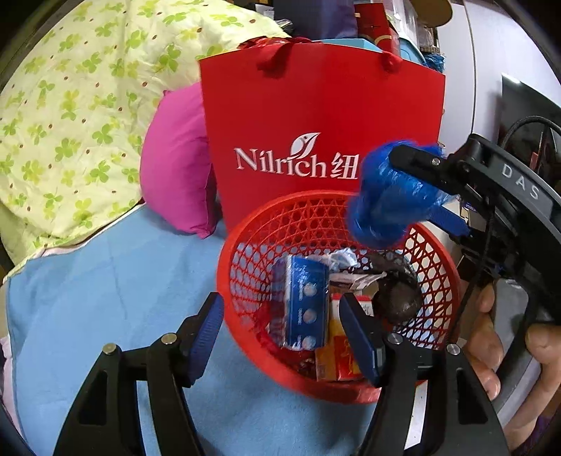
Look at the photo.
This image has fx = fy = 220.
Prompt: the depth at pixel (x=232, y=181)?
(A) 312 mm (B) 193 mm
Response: A

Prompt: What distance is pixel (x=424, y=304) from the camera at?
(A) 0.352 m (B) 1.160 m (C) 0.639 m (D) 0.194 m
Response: D

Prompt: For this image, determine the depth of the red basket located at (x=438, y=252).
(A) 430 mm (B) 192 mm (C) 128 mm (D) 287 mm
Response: B

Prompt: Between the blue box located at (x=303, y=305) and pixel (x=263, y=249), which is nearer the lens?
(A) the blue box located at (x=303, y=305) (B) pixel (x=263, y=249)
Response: A

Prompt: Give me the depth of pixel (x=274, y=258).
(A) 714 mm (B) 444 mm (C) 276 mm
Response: C

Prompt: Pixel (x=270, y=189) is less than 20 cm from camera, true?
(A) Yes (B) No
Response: B

